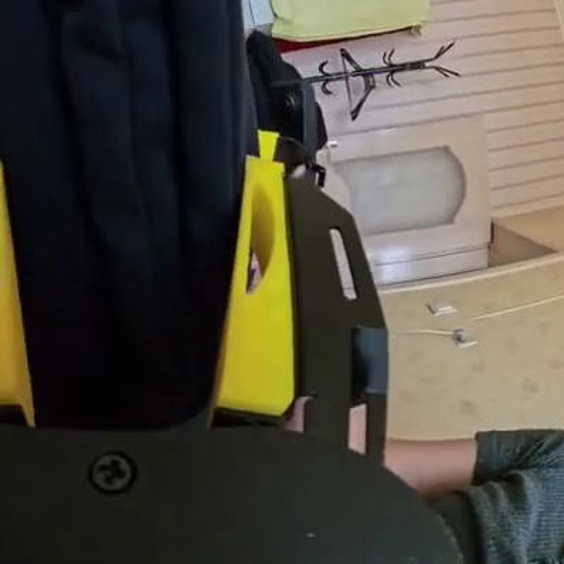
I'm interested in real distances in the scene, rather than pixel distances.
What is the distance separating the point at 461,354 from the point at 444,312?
0.35m

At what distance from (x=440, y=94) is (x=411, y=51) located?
1.131ft

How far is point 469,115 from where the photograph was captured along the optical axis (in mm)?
2586

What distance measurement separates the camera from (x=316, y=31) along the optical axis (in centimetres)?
204.9

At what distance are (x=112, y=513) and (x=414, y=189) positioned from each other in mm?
2987

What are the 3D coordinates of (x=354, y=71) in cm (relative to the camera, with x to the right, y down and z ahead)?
(54.0, -127.2, 236.0)

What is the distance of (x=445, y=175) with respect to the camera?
276.2 cm

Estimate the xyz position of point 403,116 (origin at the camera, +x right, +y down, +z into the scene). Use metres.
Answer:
(0.868, -1.023, 2.560)

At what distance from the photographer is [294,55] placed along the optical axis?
2.30 metres

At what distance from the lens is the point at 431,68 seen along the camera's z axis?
2429mm

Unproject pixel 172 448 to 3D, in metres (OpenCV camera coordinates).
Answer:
(-0.014, 0.025, 0.057)

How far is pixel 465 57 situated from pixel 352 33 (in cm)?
91.5

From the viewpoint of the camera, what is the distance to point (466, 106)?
2.56 meters

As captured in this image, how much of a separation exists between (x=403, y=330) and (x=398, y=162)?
1.44m

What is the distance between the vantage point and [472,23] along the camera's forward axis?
232.1cm

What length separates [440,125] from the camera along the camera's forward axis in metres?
2.60

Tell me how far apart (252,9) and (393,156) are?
1.37 m

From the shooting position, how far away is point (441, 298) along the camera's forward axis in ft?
6.26
